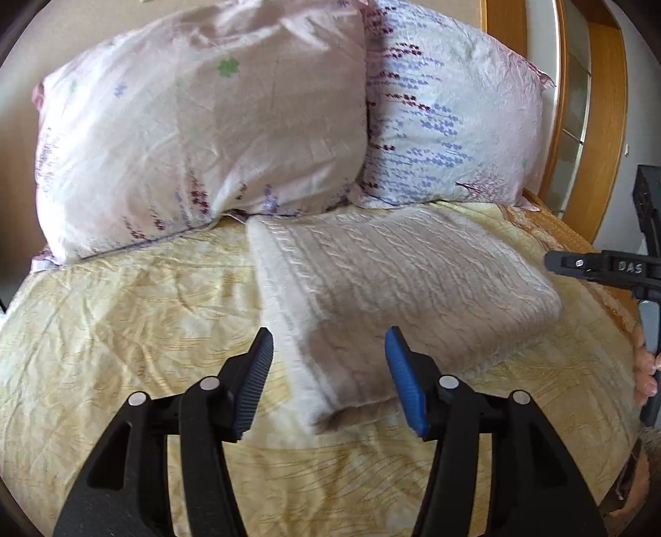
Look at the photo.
- depth from camera for the surface at [370, 96]
Tell me briefly.
- 13.8 inches.
- depth from camera for the folded sweater at [399, 281]
Tell me briefly.
- 6.9 inches.
- depth from camera for the surface at [295, 171]
Tell me briefly.
- 12.0 inches.
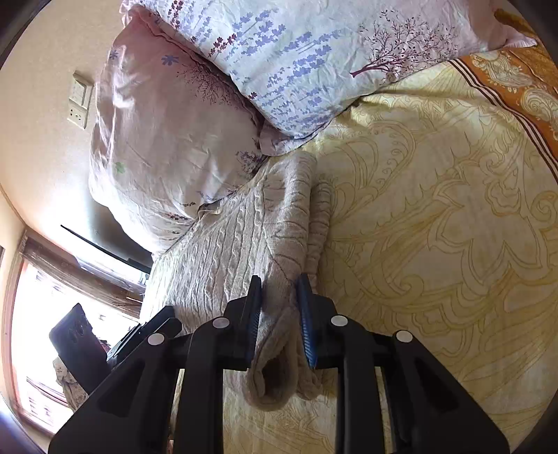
- depth from camera for the sweater at [279, 244]
Tell me briefly.
- 5.6 inches.
- depth from camera for the surface at [389, 190]
Tell me briefly.
- 6.2 inches.
- depth from camera for the surface at [176, 80]
Tell me briefly.
- 8.8 inches.
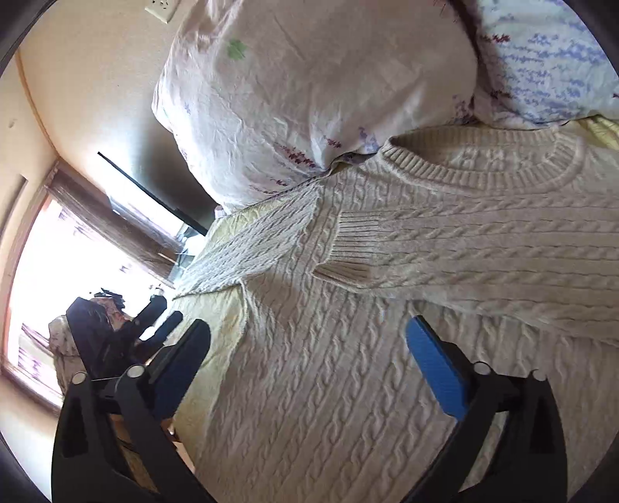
- depth from camera for the surface at [129, 224]
Tell me briefly.
- 95.4 inches.
- depth from camera for the surface at [214, 356]
Tell me briefly.
- 10.7 inches.
- depth from camera for the surface at [268, 236]
Tell me briefly.
- 13.0 inches.
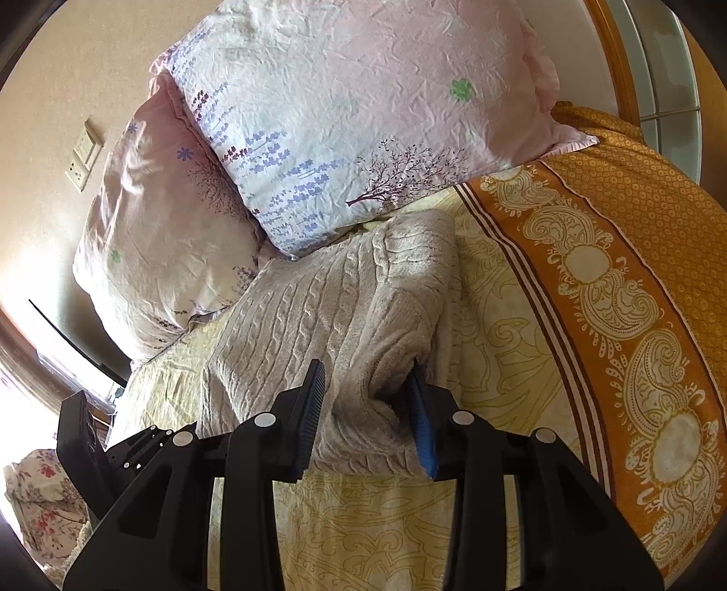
- depth from camera for the surface at [591, 196]
Tell me briefly.
- 7.3 inches.
- depth from camera for the surface at [338, 346]
Tell me briefly.
- 6.6 inches.
- depth from camera for the surface at [152, 121]
Tell me briefly.
- 10.0 inches.
